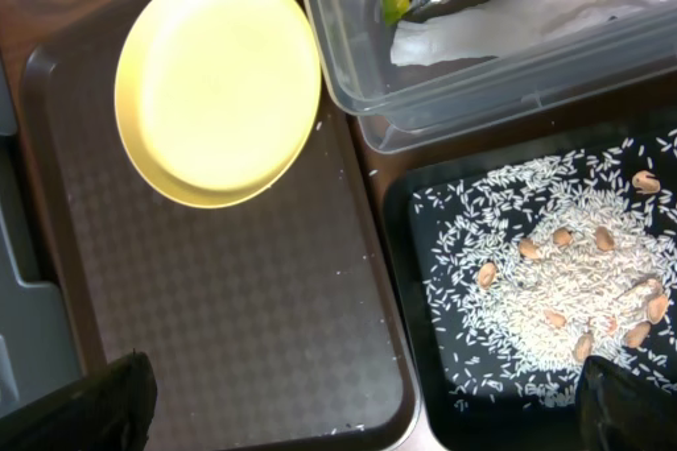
Say how far the tool tip is from the black tray at <498, 429>. -> 242 mm
Tell me if the yellow plate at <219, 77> is further right than the fingers. (Y/N) -> N
Estimate the camera's range to the dark brown tray at <239, 290>. -> 352 mm
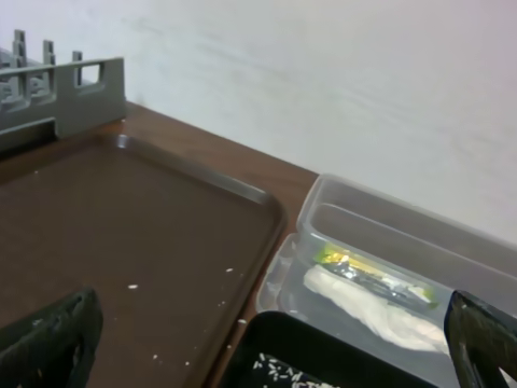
Say how far the tool tip is from the dark brown tray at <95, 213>. -> 329 mm
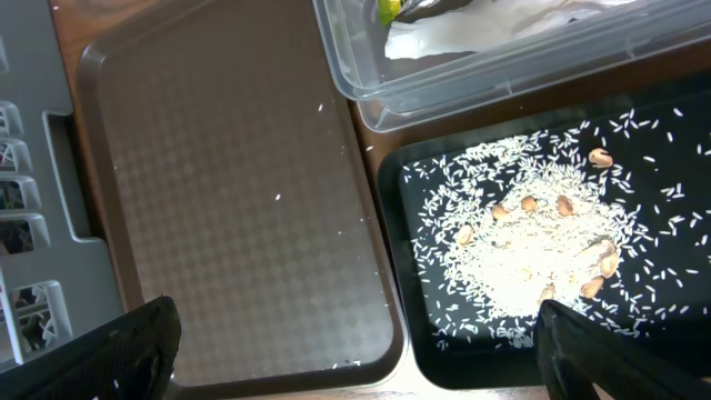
Say how far the tool tip is from the dark brown serving tray at <242, 231>. -> 284 mm
